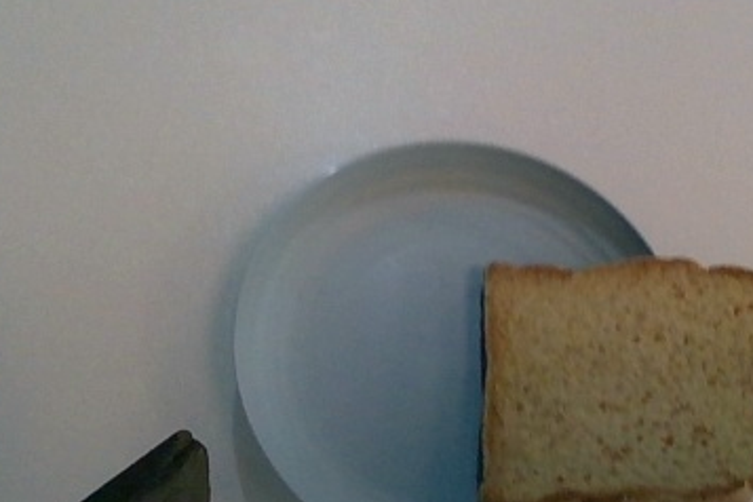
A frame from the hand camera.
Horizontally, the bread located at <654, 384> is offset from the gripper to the right.
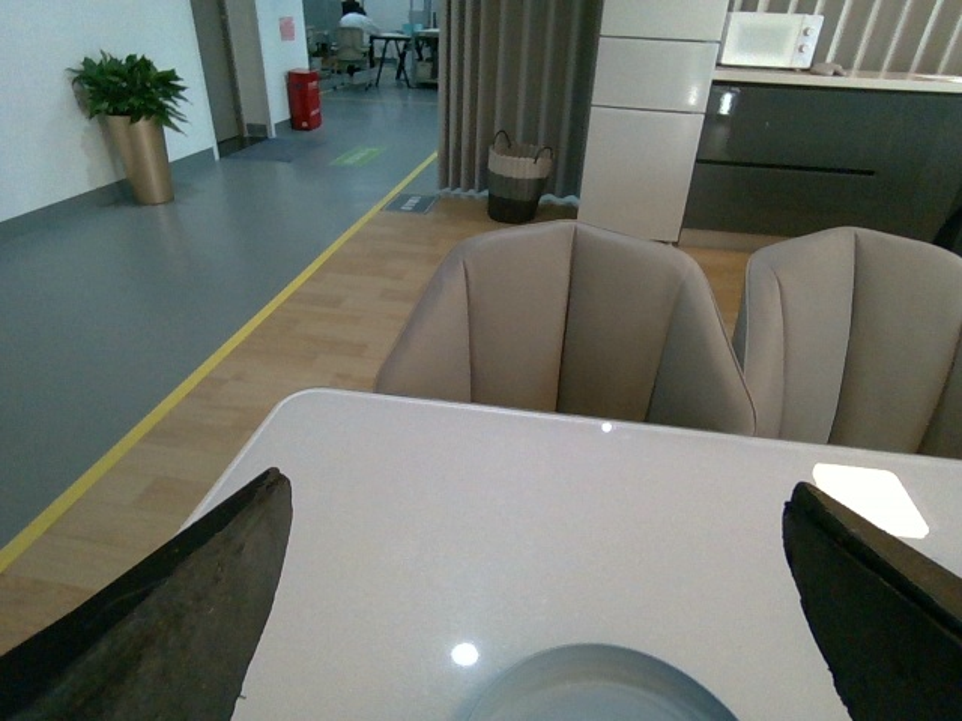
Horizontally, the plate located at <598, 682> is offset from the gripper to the right.
